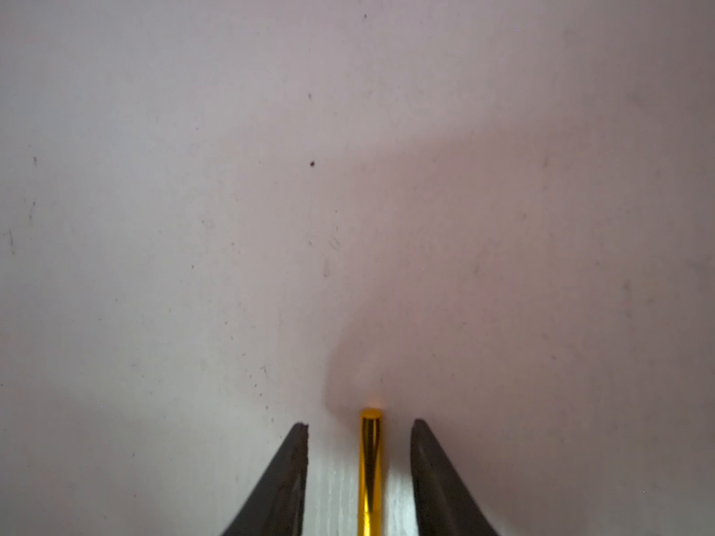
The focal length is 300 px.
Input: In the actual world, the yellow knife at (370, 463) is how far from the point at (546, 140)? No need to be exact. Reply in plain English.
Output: distance from the yellow knife at (370, 463) to the point at (546, 140) is roughly 4 inches
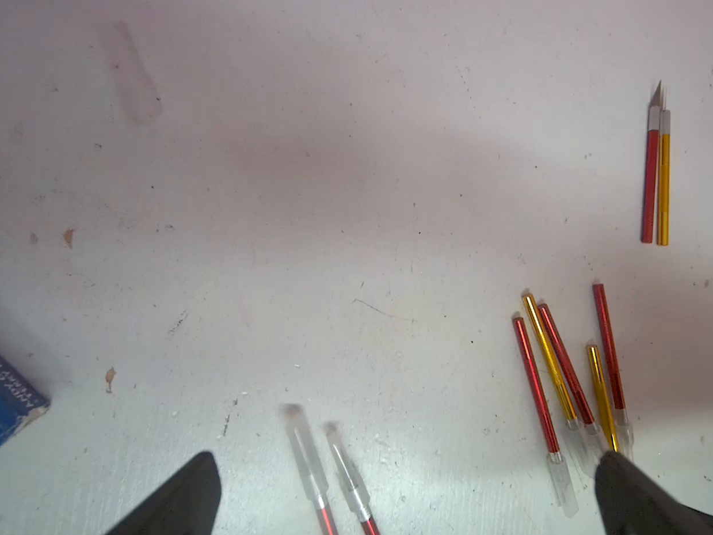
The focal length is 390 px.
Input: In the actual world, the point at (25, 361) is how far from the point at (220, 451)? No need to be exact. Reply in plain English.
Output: distance from the point at (25, 361) to the point at (220, 451) is roughly 4 inches
